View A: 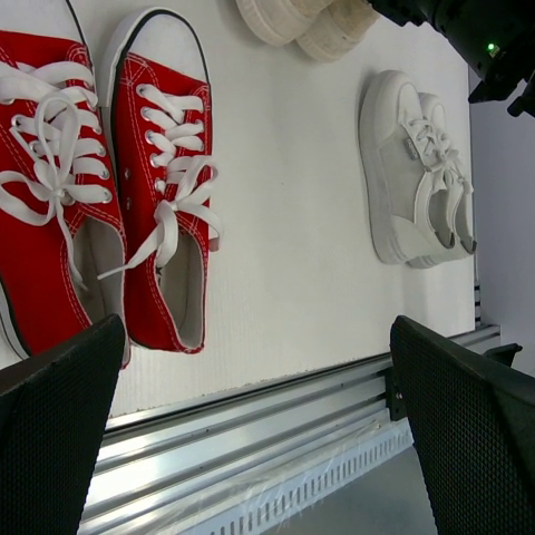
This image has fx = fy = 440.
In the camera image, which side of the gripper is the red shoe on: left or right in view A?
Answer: Left
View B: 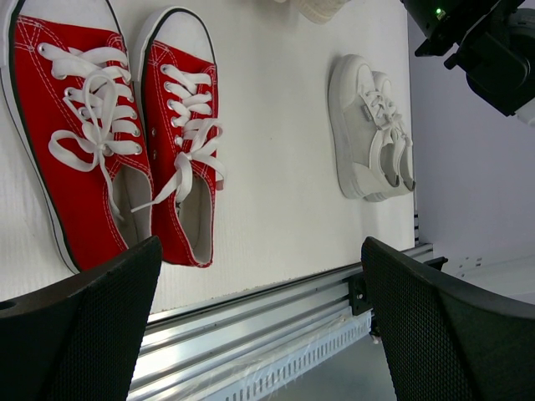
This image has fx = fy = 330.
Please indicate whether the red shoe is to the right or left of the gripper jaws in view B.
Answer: Left
